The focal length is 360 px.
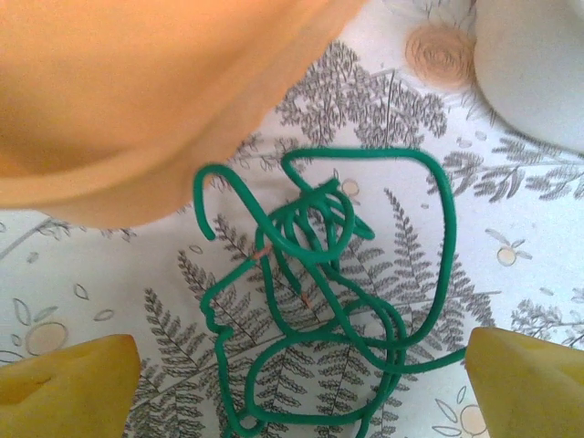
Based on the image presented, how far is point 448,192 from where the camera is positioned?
15.5 cm

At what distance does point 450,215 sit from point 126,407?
0.135m

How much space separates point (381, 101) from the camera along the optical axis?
16.6 centimetres

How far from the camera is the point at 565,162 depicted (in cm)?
16.9

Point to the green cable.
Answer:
(319, 302)

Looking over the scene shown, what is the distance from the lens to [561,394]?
62 millimetres

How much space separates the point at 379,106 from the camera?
0.165 metres

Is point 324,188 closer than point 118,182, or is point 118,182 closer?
point 118,182

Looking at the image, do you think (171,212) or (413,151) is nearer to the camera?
(171,212)

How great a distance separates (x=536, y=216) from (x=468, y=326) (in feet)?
0.202

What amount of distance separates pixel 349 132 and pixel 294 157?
29 millimetres

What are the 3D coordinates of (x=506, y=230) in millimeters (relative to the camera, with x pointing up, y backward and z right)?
(-5, -154, 93)

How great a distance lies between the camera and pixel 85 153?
0.138 m

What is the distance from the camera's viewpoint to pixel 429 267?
145 millimetres

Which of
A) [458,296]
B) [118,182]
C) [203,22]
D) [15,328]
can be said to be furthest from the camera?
[203,22]

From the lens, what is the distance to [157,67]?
15.4 centimetres

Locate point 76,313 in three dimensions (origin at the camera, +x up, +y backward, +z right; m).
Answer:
(-0.033, -0.124, -0.077)

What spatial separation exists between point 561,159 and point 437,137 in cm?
6.3
